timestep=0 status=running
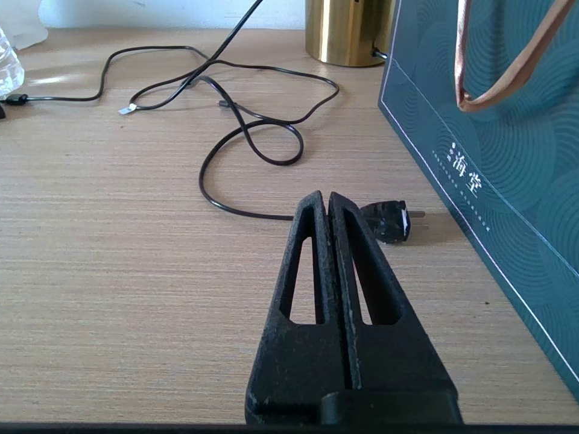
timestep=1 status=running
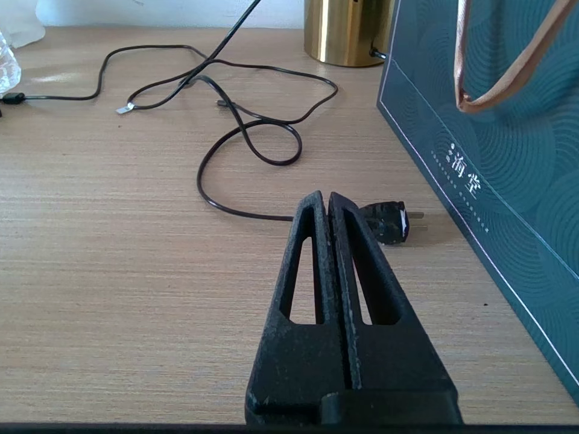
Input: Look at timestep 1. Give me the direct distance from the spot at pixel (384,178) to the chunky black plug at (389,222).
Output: 68mm
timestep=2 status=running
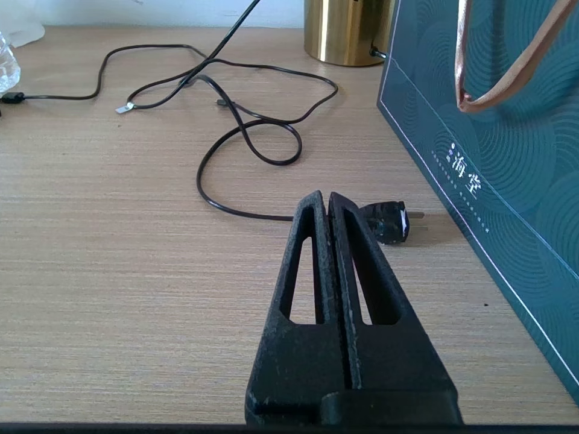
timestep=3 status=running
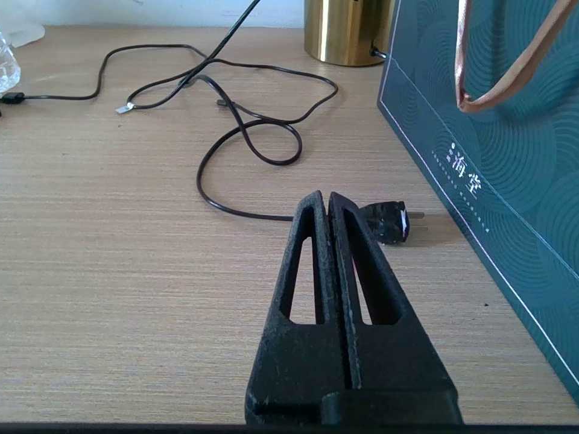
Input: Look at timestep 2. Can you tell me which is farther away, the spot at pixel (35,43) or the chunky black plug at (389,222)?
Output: The spot at pixel (35,43)
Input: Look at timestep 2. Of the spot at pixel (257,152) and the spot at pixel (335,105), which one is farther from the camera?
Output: The spot at pixel (335,105)
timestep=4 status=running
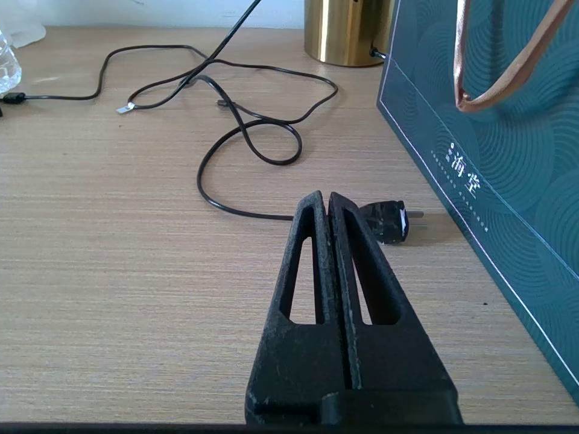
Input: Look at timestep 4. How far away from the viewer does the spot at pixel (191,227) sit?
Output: 300mm
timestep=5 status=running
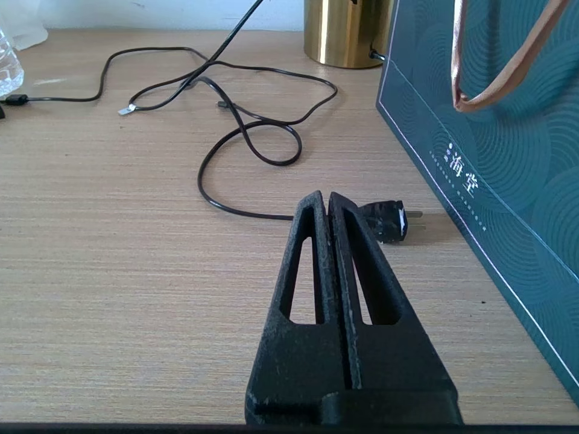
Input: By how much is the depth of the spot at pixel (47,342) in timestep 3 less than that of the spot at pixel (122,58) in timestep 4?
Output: 249mm
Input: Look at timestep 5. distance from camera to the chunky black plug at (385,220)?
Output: 284mm
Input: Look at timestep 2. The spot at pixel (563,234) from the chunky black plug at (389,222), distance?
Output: 107mm
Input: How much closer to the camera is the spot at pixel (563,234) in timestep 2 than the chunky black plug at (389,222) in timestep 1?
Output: 81mm
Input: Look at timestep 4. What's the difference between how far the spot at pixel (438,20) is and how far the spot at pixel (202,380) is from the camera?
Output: 51mm
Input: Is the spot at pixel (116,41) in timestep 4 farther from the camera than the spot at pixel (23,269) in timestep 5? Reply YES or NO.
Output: YES
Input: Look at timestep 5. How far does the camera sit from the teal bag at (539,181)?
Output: 209mm
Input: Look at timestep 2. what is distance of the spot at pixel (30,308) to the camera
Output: 254mm
